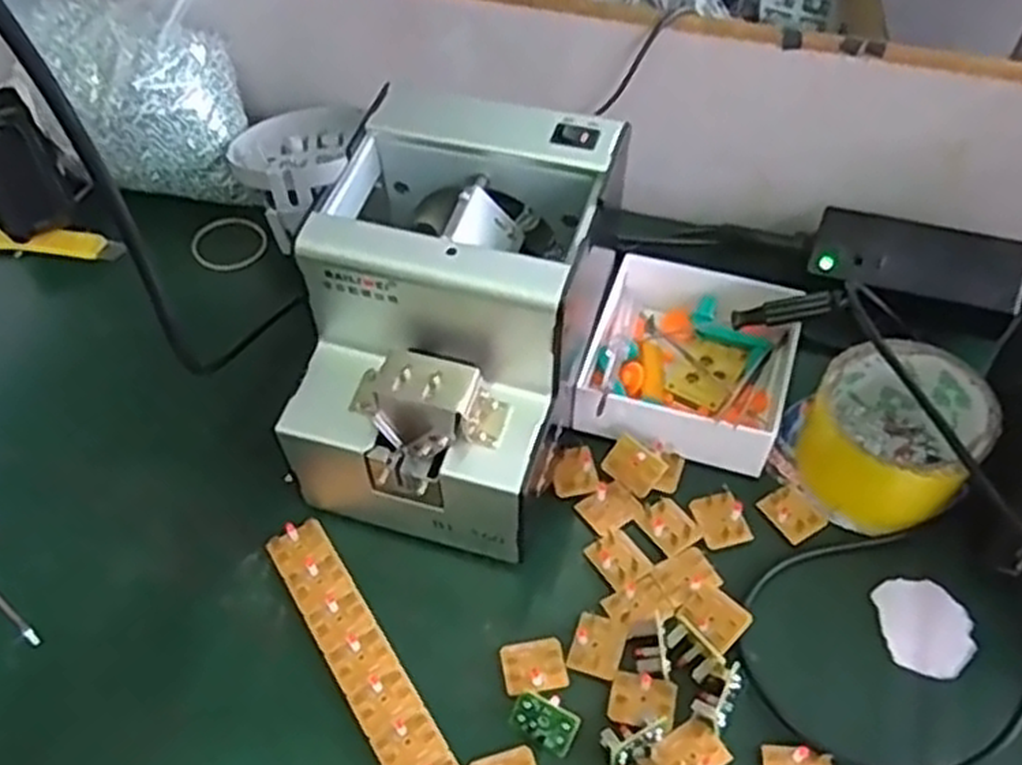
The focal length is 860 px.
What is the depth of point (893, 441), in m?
0.42
